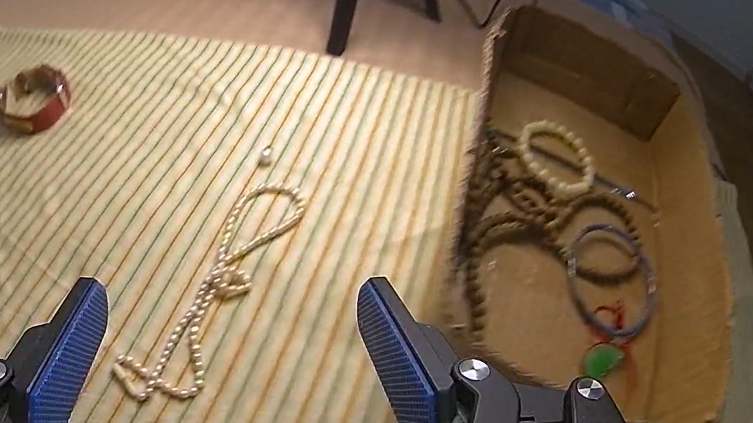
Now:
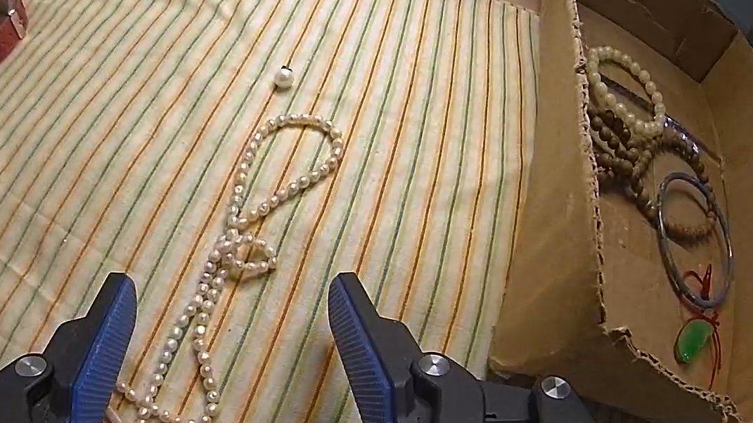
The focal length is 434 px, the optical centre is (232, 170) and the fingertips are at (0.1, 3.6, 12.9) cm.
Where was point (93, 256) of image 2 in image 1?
[122, 277]
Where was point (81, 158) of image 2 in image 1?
[116, 207]
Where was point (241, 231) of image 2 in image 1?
[227, 264]
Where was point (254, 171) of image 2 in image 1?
[239, 223]
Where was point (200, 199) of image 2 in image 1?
[200, 241]
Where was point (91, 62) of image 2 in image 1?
[123, 135]
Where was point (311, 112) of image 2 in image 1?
[284, 182]
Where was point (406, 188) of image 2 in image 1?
[348, 238]
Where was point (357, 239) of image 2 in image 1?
[308, 272]
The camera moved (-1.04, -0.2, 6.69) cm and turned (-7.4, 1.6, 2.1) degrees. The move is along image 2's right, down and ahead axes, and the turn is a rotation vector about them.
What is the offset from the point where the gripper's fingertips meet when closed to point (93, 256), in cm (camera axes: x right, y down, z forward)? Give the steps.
In image 1: (122, 277)
Lens distortion: small
Corrected for the turn = (122, 277) rotated by (7.4, -1.6, -2.1) degrees = (115, 224)
Disparity in y = 224 − 256 = -32 px
Pixels from centre = 224 − 170 = 54 px
Depth = (focal length × move down − pixels from centre × move ahead) / disparity = (434 × (-0.2) − 54 × 6.69) / (-32) = (-86.8 − 361.26) / (-32) = -448.06 / (-32) = 14.0 cm
Right of the camera ≈ -4.7 cm
Down from the camera ≈ 2.9 cm
Offset = (right, down, depth) − fingertips = (-4.7, 2.9, 14.0) − (0.1, 3.6, 12.9) = (-4.8, -0.7, 1.1) cm
If I closed now, would that point be between the fingertips? maybe
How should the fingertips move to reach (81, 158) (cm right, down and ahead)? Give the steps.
In image 1: (116, 207)
Lens distortion: too large to triangulate
Depth by eye ≈ 17.1 cm
Right of the camera ≈ -6.2 cm
Down from the camera ≈ -0.5 cm
Offset = (right, down, depth) − fingertips = (-6.2, -0.5, 17.1) − (0.1, 3.6, 12.9) = (-6.3, -4.1, 4.2) cm
If I closed now, would that point be between the fingertips? no
